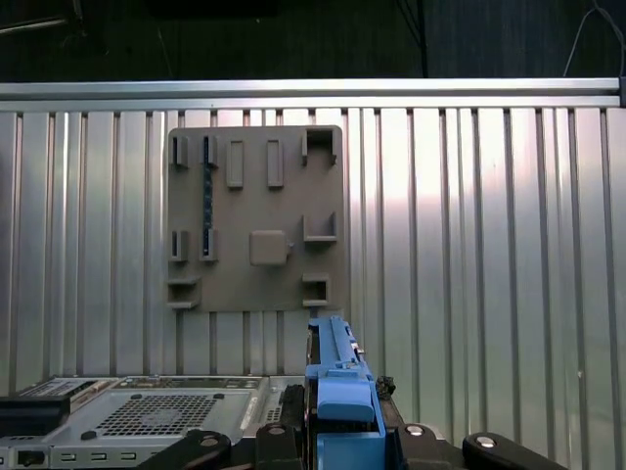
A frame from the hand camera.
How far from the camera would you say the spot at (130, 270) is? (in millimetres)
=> ~458 mm
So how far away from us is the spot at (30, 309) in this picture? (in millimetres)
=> ~456 mm
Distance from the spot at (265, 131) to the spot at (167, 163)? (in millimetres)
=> ~123 mm
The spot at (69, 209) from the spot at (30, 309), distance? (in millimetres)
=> ~128 mm
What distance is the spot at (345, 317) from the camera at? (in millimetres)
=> ~458 mm
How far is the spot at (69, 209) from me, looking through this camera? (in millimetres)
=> ~461 mm
